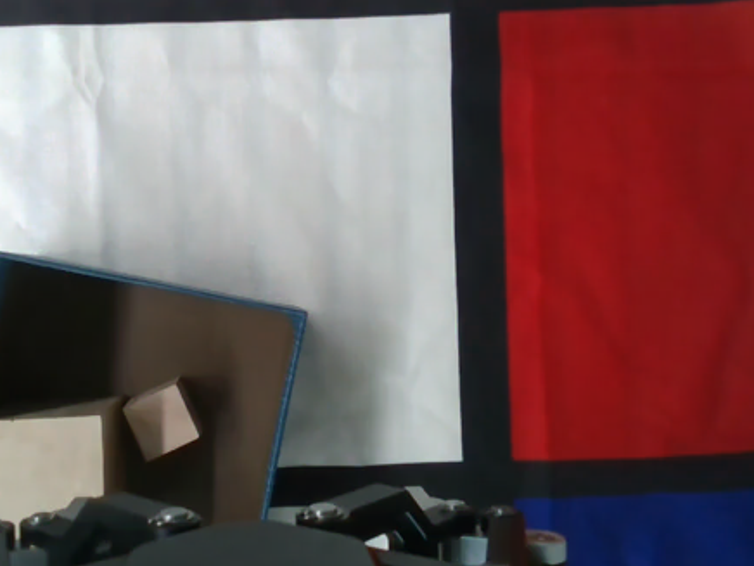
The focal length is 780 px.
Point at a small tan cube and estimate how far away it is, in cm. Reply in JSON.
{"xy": [159, 412], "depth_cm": 39.6}
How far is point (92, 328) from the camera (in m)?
0.423
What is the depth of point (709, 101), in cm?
43.0
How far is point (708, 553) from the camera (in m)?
0.429
